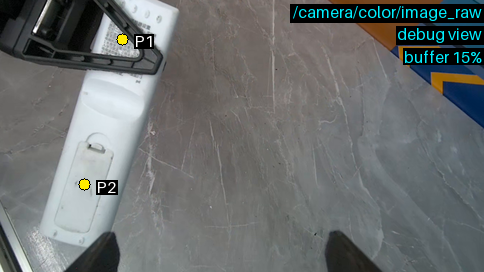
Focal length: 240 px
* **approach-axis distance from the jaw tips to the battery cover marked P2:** 7 centimetres
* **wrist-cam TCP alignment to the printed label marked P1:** left: 7 centimetres / up: 5 centimetres
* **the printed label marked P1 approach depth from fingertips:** 11 centimetres
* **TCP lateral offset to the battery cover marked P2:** left: 10 centimetres
